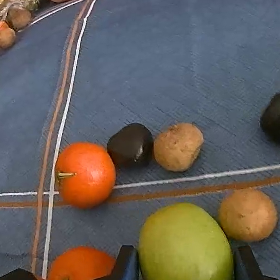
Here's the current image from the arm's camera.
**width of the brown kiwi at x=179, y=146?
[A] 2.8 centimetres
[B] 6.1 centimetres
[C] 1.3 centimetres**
[A]

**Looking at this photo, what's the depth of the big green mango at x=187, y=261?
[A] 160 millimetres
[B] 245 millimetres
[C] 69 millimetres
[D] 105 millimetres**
[D]

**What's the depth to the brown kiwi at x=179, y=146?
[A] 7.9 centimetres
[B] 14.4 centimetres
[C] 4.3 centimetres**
[B]

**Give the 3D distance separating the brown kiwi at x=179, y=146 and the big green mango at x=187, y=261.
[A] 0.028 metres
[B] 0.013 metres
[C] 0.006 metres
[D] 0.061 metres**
[D]

